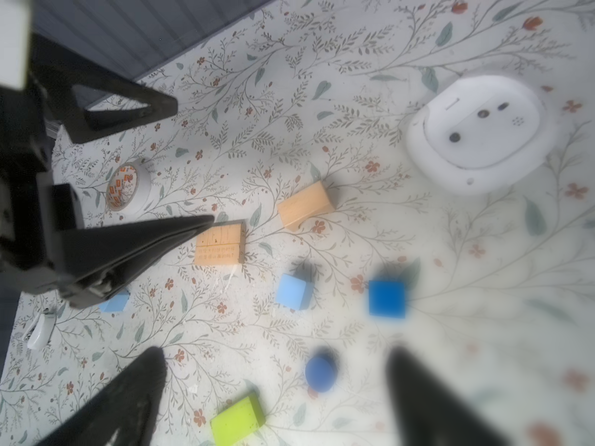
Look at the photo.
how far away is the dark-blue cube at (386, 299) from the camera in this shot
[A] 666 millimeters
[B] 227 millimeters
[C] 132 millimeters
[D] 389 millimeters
[B] 227 millimeters
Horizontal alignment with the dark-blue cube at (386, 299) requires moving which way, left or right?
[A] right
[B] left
[A] right
